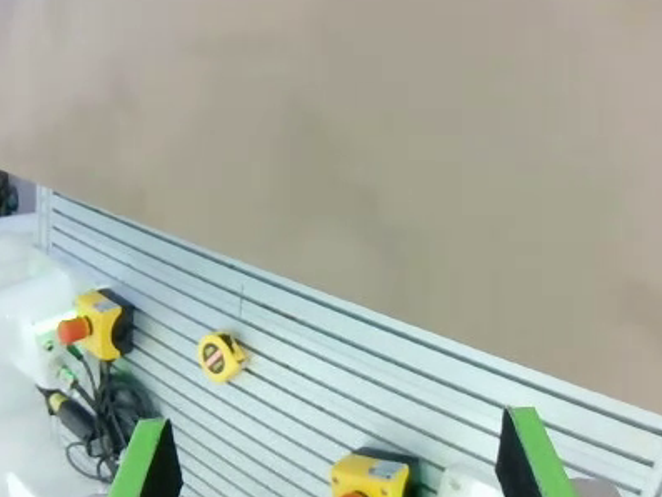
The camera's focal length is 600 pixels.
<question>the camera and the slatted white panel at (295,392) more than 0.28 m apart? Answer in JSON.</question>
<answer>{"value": true}</answer>
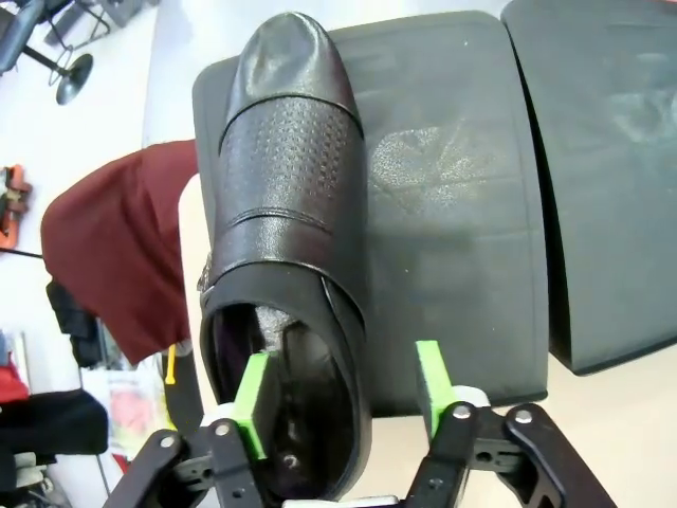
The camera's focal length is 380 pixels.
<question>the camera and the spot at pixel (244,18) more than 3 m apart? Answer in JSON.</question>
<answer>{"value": false}</answer>
